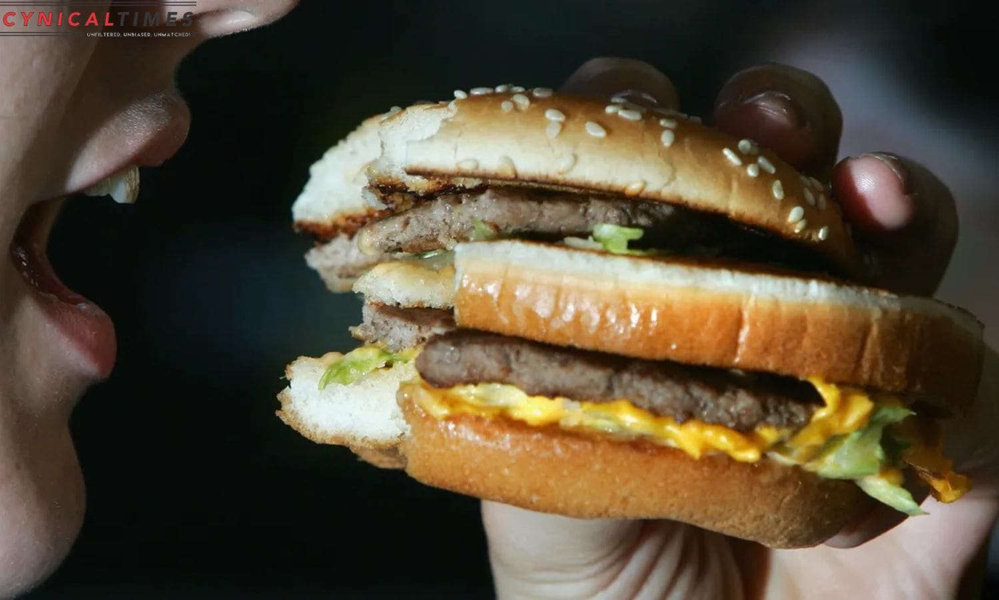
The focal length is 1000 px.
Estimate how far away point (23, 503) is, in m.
0.177
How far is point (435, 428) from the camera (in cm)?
15.0
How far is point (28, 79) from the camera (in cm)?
14.3
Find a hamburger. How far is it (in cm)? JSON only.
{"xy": [617, 320], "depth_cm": 14.1}
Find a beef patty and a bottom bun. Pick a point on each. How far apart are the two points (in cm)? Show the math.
Beef patty: at (573, 223), depth ≈ 15.6 cm
Bottom bun: at (627, 478), depth ≈ 14.5 cm
Offset in the image plane ≈ 3.8 cm
Depth offset = 15.6 − 14.5 = 1.1 cm
Straight-line distance = √(offset in the image plane² + depth offset²) = √(3.8² + 1.1²) = 4.0 cm
